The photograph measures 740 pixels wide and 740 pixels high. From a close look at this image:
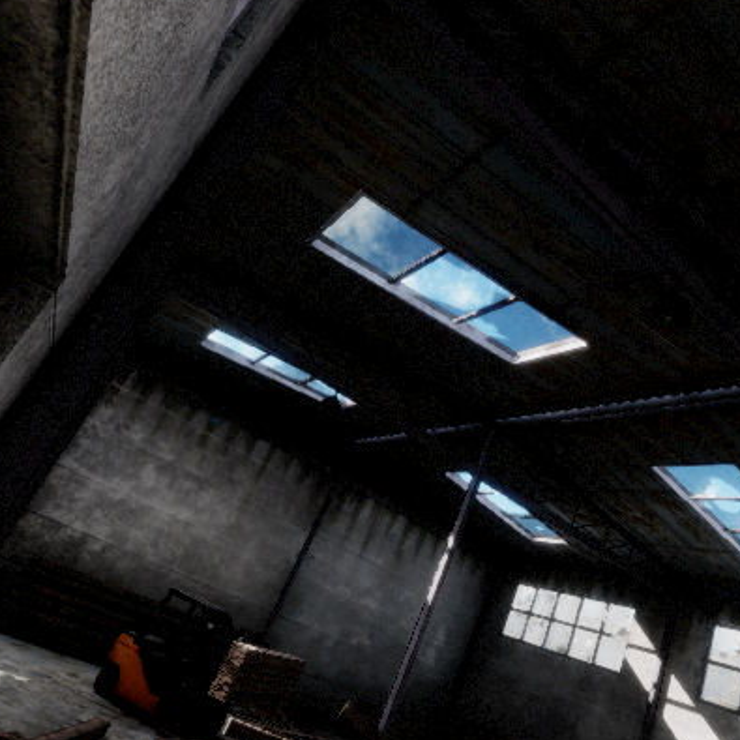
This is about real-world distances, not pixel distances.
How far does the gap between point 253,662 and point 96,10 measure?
1235cm

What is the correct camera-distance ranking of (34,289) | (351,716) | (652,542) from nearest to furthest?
(34,289)
(351,716)
(652,542)

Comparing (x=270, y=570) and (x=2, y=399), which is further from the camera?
(x=270, y=570)

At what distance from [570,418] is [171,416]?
12272mm

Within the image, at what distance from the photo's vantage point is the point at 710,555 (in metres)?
14.4

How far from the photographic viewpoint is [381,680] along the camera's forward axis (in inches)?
807

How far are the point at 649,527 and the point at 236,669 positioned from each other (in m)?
10.6

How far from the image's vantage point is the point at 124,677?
41.1 feet

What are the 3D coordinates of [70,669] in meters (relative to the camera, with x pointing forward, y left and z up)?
(13.54, 6.49, -6.65)

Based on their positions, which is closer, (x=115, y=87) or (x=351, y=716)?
(x=115, y=87)

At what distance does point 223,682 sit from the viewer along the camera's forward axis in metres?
11.2

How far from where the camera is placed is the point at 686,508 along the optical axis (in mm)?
13112

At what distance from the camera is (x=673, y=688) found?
1513 centimetres

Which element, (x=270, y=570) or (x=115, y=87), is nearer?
(x=115, y=87)

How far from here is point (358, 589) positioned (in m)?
20.7

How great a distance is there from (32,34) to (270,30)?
2591 millimetres

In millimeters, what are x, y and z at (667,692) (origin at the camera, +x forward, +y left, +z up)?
(15211, -8099, -8754)

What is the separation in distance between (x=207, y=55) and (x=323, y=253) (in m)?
7.79

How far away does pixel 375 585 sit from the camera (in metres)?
21.0

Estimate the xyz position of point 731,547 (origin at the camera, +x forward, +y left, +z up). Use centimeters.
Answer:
(1353, -873, -432)

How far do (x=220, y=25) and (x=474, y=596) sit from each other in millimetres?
23509

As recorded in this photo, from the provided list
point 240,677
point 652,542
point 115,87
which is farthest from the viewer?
point 652,542

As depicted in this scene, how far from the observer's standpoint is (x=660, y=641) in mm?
16153
